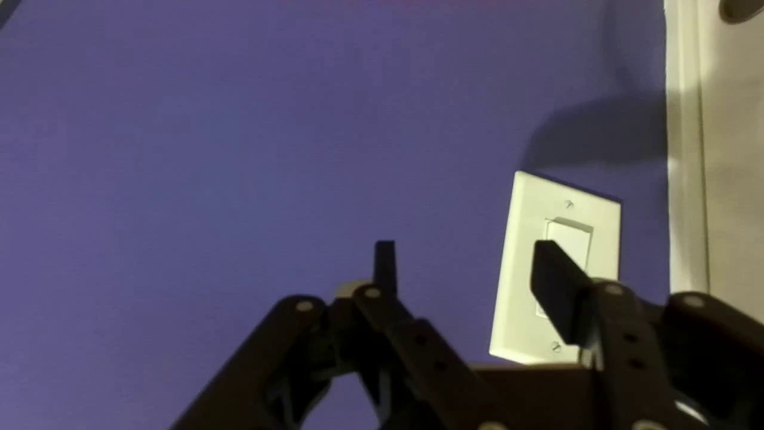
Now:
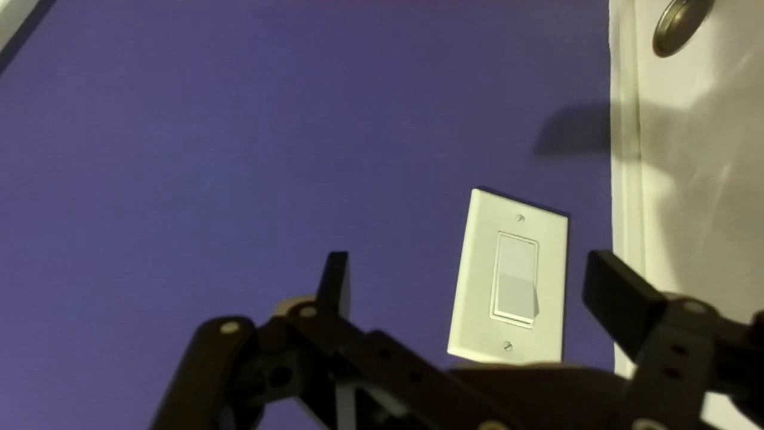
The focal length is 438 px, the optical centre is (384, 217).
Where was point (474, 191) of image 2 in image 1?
[517, 174]
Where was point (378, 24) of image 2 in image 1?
out of view
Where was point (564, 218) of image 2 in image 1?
[617, 205]
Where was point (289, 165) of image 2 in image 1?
[314, 142]
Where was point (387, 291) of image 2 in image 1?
[423, 283]
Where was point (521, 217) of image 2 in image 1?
[570, 203]
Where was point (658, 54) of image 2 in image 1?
[726, 20]
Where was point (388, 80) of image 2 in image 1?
[423, 48]
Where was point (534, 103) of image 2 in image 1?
[584, 76]
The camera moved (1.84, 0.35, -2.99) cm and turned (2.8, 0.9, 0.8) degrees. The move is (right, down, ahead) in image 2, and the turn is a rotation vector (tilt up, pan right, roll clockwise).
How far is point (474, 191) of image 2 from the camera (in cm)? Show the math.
Same point in image 1: (517, 174)
Lens distortion: small
Corrected for the turn = (517, 174) rotated by (-2.8, -0.9, -0.8) degrees = (509, 194)
Parallax in x = 509 - 474 = 35 px
Pixels from centre = 509 - 384 = 125 px
Depth = (focal length · move right - pixels from centre · move ahead) / parallax = (438 · 1.84 - 125 · (-2.99)) / 35 = (805.92 - (-373.75)) / 35 = 1179.67 / 35 = 33.7 cm
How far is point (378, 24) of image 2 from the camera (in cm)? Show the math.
Same point in image 1: out of view, so can't triangulate
Depth ≈ 36.5 cm
